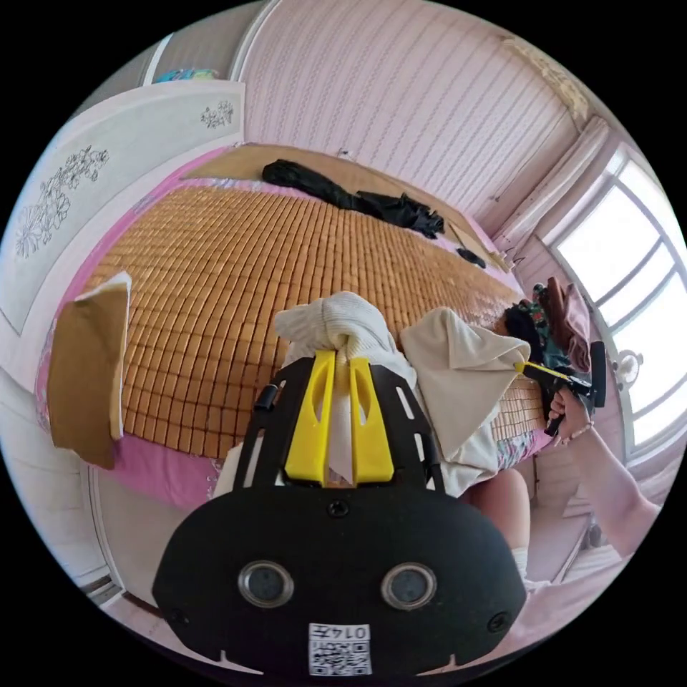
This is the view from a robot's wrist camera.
<question>Going by depth from the camera, is pixel x=436, y=182 the nearer one relative to pixel x=372, y=174?
a) No
b) Yes</question>
<answer>a) No</answer>
<question>Going by depth from the camera, is pixel x=413, y=285 the nearer one relative to pixel x=411, y=206?
a) Yes
b) No</question>
<answer>a) Yes</answer>
<question>Going by depth from the camera, is pixel x=340, y=174 the nearer one relative to pixel x=501, y=328?
a) Yes
b) No</question>
<answer>b) No</answer>
<question>please estimate depth for pixel x=259, y=234
a) 107.2 centimetres
b) 54.0 centimetres</question>
<answer>b) 54.0 centimetres</answer>
<question>Tell me the distance between pixel x=372, y=174 and pixel x=501, y=328.
a) 150.9 centimetres
b) 268.2 centimetres</question>
<answer>a) 150.9 centimetres</answer>
